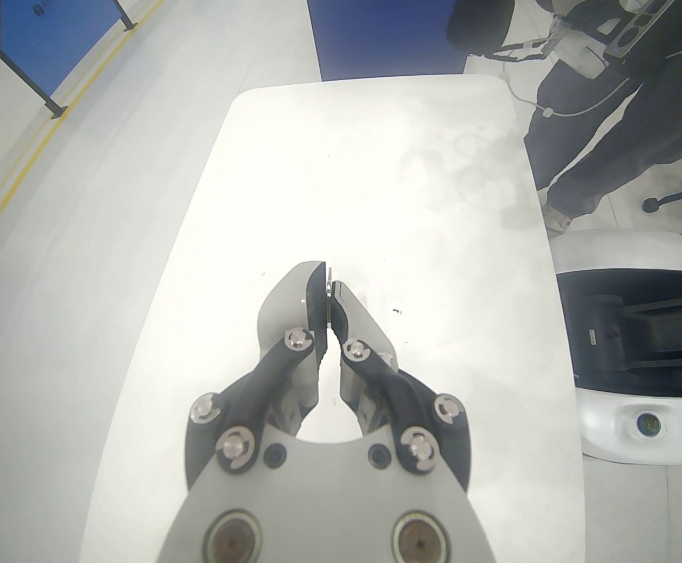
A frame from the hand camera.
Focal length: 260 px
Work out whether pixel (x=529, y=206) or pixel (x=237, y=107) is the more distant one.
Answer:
The more distant is pixel (x=237, y=107).
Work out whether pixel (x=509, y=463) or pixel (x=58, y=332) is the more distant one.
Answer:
The more distant is pixel (x=58, y=332).
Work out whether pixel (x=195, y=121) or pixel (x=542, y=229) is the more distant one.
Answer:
The more distant is pixel (x=195, y=121).
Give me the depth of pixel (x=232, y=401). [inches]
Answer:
Depth: 2.9 inches.
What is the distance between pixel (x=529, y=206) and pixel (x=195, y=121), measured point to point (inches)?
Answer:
My estimate is 80.1 inches.
